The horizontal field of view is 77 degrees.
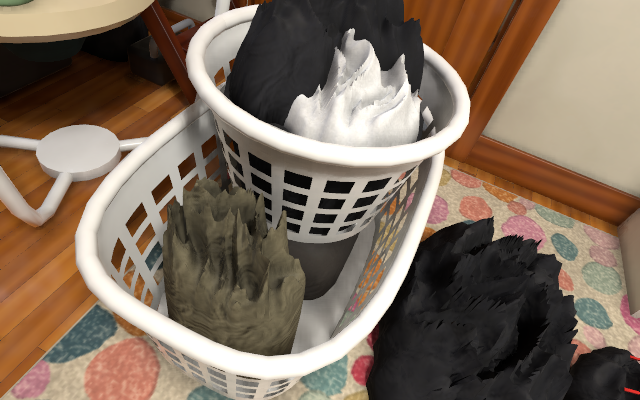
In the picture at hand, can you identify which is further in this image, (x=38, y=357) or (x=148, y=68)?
(x=148, y=68)

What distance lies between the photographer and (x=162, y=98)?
1.225 meters

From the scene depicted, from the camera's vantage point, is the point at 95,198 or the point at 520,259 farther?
the point at 520,259

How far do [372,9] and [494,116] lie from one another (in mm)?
692

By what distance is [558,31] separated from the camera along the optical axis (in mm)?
974

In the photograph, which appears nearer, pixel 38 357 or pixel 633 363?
pixel 38 357

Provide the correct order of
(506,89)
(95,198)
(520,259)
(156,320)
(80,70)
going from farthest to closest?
(80,70)
(506,89)
(520,259)
(95,198)
(156,320)

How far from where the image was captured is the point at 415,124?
0.617 m

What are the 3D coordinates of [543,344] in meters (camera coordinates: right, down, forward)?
(0.385, 0.249, 0.696)

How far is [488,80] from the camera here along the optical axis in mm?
1091

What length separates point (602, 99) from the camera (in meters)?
1.026

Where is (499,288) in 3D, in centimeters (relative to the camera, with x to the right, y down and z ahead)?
(31.2, 15.4, 70.2)

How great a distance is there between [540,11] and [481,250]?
62.4cm

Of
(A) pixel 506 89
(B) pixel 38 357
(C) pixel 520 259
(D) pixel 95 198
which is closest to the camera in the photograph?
(D) pixel 95 198

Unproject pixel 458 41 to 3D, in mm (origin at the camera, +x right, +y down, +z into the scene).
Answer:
(374, -428, 1091)

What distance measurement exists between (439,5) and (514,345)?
2.796ft

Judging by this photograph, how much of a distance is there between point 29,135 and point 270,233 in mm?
869

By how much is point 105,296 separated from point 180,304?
0.508 feet

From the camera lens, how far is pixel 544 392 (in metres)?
0.621

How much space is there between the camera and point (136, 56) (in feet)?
3.965

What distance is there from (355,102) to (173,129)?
1.044 ft

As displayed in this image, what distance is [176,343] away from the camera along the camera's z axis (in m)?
0.445

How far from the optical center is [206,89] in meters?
0.523
